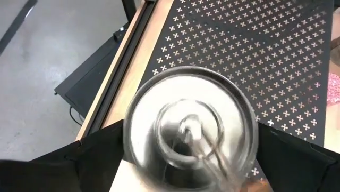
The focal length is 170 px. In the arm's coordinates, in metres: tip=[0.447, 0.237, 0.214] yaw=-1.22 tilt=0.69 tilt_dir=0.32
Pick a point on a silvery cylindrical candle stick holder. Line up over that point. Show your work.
Silvery cylindrical candle stick holder: at (189, 125)
Going straight down, the gripper lands at: (187, 127)
Offset right in the picture: about 0.000 m
Offset up in the picture: about 0.000 m
Picture right, in the arm's axes = (cos(yaw), sin(yaw)) = (cos(-1.22), sin(-1.22)) = (0.344, -0.939)
Picture up, in the arm's axes = (-sin(yaw), cos(yaw)) = (0.939, 0.344)
Move = offset right * picture right + offset up * picture up = 0.000 * (0.344, -0.939) + 0.000 * (0.939, 0.344) = (0.000, 0.000) m
Goal = tip + move = (0.447, 0.237) + (0.000, 0.000) = (0.447, 0.237) m
Distance to move = sqrt(0.000^2 + 0.000^2) = 0.000 m
Lined up before moving (within 0.02 m)? 0.000 < 0.02, so yes
